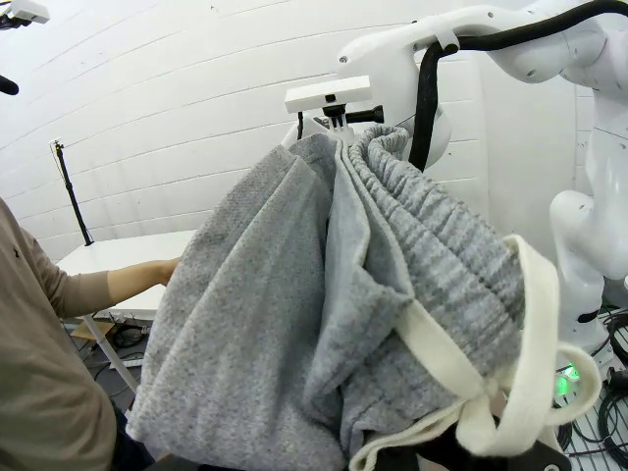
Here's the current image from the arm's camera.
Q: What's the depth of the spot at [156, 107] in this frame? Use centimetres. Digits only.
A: 163
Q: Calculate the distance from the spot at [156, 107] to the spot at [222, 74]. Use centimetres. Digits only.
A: 40
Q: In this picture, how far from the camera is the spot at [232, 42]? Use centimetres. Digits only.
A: 149
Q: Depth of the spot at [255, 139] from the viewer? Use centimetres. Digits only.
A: 165
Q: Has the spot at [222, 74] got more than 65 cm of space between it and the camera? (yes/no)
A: yes
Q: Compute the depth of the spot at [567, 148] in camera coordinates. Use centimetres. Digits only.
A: 144
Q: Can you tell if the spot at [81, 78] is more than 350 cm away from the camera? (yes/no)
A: no
